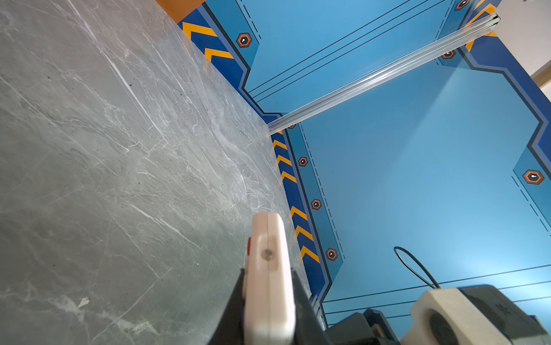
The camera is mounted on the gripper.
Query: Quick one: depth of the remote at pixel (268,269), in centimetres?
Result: Estimated at 7 centimetres.
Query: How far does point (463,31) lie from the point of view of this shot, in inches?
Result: It's roughly 28 inches from the lens.
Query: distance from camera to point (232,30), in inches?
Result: Looks like 21 inches.
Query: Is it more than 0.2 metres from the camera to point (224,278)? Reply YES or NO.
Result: YES
